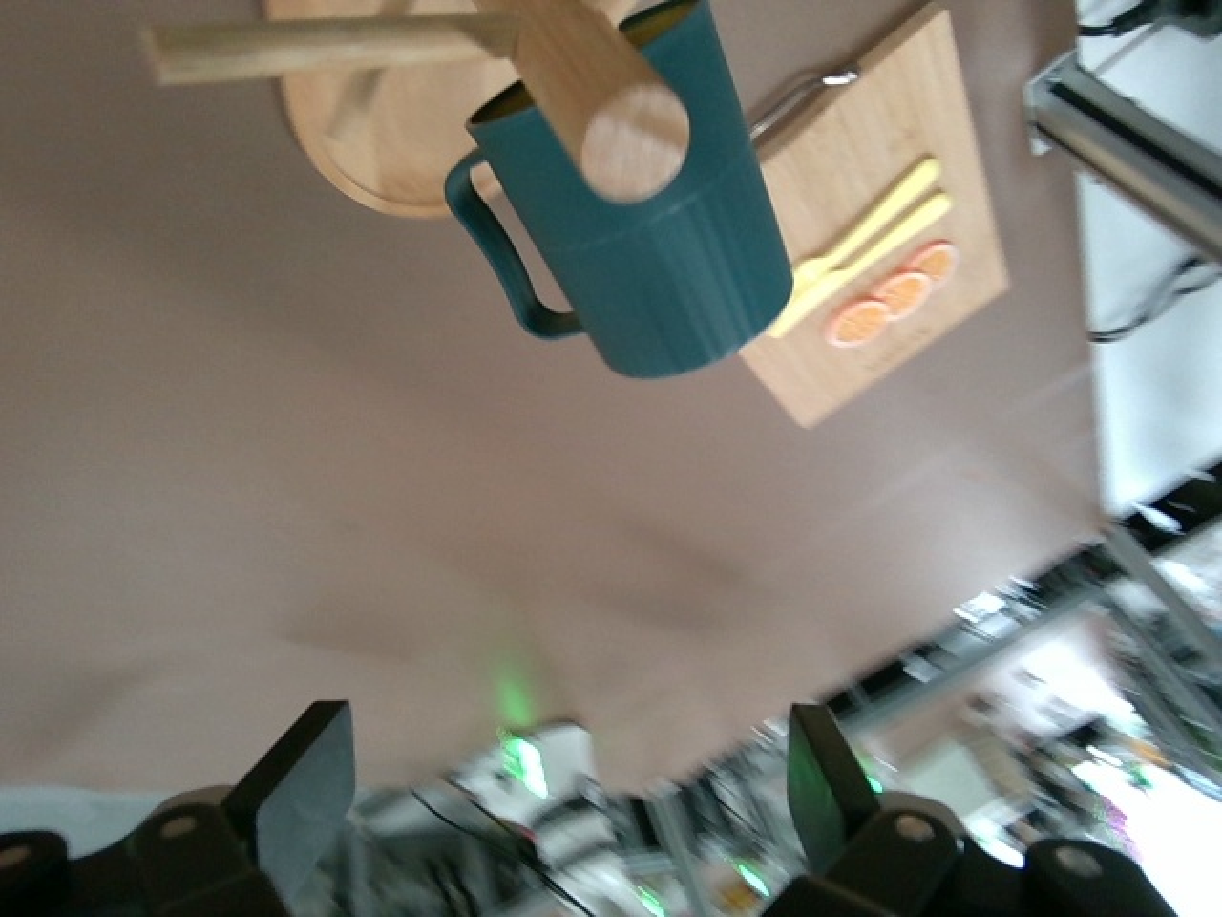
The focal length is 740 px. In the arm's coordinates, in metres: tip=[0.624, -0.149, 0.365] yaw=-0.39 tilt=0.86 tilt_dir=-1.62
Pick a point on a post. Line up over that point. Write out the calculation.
Post: pixel (631, 130)
Where the gripper would land: (340, 88)
Error right in the image ≈ 0.045 m
Error up in the image ≈ 0.095 m (as if seen from straight overhead; perspective puts the point's pixel below the landing spot)
Image right, in the arm's axes = (cos(yaw), sin(yaw)) = (cos(-0.39), sin(-0.39)) = (0.925, -0.380)
Image up, in the arm's axes = (-sin(yaw), cos(yaw)) = (0.380, 0.925)
Move = error right × image right + error up × image up = 0.045 × (0.925, -0.380) + 0.095 × (0.380, 0.925) = (0.078, 0.071) m
New position = tip + move = (0.624, -0.149) + (0.078, 0.071) = (0.702, -0.078) m
Distance to move = √(0.078² + 0.071²) = 0.105 m
Lined up to begin with (within 0.02 m)? 0.105 ≥ 0.02, so no
